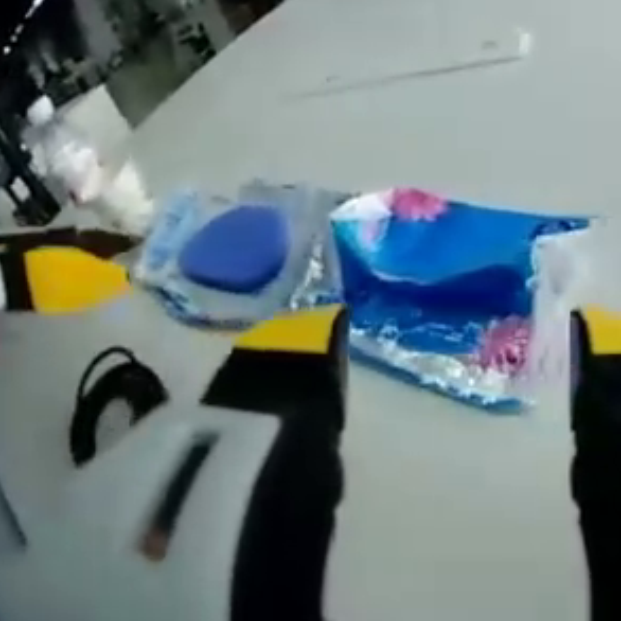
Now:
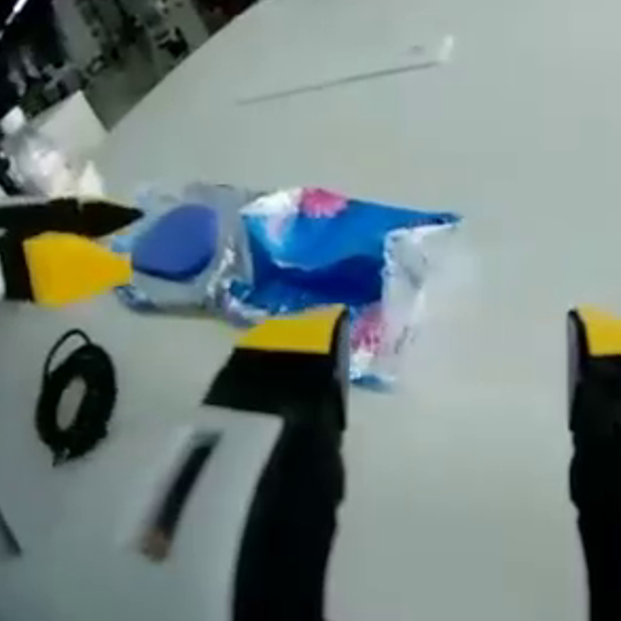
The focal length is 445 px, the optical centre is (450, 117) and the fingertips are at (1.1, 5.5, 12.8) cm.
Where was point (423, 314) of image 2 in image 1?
[560, 326]
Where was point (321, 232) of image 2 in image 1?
[420, 238]
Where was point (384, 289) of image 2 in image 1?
[533, 303]
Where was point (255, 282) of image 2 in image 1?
[345, 296]
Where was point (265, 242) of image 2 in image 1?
[359, 251]
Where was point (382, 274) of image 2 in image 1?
[529, 286]
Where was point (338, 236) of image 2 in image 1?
[444, 242]
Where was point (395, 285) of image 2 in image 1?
[541, 297]
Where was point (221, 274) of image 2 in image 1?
[305, 288]
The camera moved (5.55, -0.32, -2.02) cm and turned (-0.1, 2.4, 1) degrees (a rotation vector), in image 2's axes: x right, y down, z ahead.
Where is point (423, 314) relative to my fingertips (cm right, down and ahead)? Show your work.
In image 1: (560, 326)
Lens distortion: too large to triangulate
Estimated depth ≈ 20.6 cm
Right of the camera ≈ -1.3 cm
Down from the camera ≈ 9.8 cm
From the fingertips = (right, down, depth) - fingertips = (-1.3, 9.8, 20.6) - (1.1, 5.5, 12.8) = (-2.4, 4.3, 7.8) cm
Between the fingers? no
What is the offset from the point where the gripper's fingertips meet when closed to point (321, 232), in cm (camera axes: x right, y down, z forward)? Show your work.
In image 1: (420, 238)
Lens distortion: too large to triangulate
Estimated depth ≈ 27.0 cm
Right of the camera ≈ -8.3 cm
Down from the camera ≈ 7.3 cm
From the fingertips = (right, down, depth) - fingertips = (-8.3, 7.3, 27.0) - (1.1, 5.5, 12.8) = (-9.4, 1.8, 14.2) cm
Between the fingers? no
